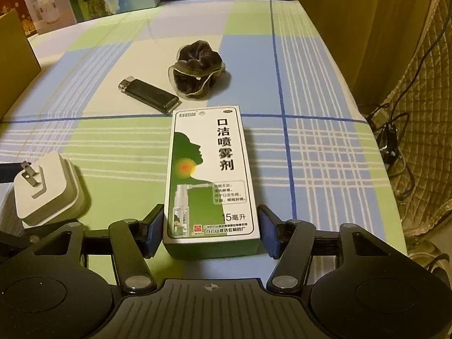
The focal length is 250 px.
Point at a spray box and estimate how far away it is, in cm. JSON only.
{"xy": [210, 207], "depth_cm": 13.0}
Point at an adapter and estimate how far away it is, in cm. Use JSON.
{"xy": [49, 193], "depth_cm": 16.3}
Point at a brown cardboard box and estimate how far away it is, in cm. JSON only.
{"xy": [6, 59], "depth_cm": 26.9}
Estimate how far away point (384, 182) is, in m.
0.177
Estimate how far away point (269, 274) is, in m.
0.145
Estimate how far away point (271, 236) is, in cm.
10.7
